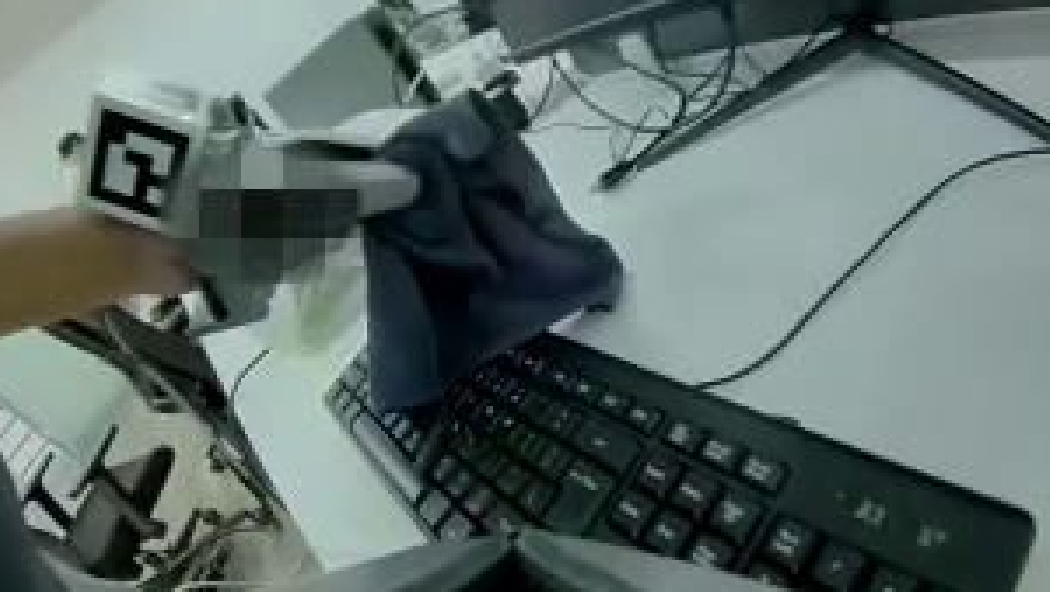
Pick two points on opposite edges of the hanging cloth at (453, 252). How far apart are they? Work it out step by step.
True size ≈ 14.9 cm
Edge pixels: (391, 138), (506, 350)
Size in pixels = sqrt((506 - 391)^2 + (350 - 138)^2) = 241 px
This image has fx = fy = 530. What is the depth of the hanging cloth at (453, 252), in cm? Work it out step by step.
Depth = focal length * true size / size in pixels = 530 * 14.9 / 241 = 32.8 cm
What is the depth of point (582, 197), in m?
0.47
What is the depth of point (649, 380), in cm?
25.3
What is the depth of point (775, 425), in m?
0.20
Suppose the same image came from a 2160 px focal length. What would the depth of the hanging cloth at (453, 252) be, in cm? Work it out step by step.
Depth = focal length * true size / size in pixels = 2160 * 14.9 / 241 = 133.5 cm
